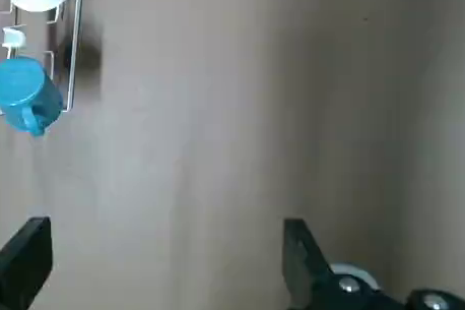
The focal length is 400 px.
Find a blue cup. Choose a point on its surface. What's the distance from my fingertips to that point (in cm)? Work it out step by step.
Where the fingertips would meet: at (169, 225), depth: about 15.6 cm
Blue cup: at (20, 86), depth: about 44.7 cm
Forward = object depth - fingertip depth = 44.7 - 15.6 = 29.1 cm
Right of the fingertips: about -18.5 cm
Down from the fingertips: about -6.2 cm
Distance = sqrt(forward^2 + right^2 + down^2) = sqrt(29.1^2 + (-18.5)^2 + (-6.2)^2) = 35.0 cm
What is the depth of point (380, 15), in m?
0.568
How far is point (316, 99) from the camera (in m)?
0.588
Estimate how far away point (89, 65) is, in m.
0.598
